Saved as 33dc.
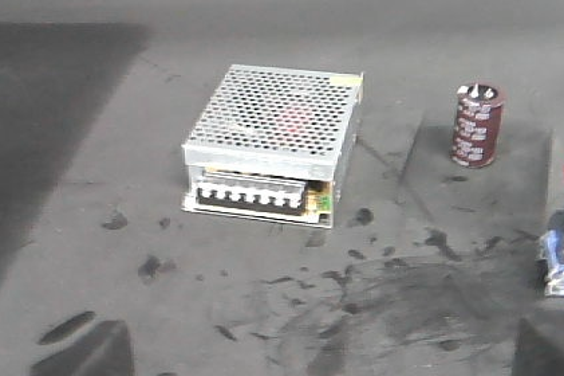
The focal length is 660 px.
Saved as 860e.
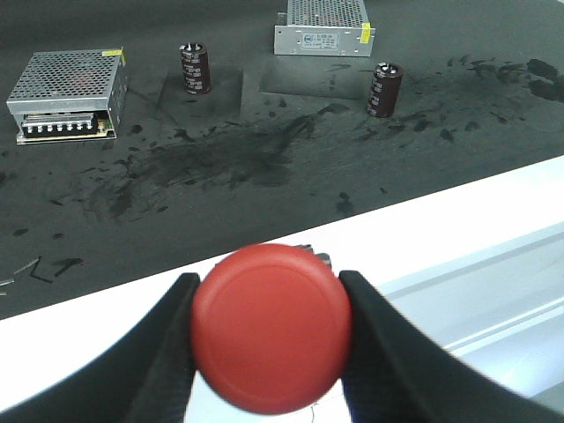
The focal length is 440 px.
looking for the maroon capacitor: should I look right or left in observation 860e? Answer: left
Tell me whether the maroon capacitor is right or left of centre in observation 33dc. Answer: right
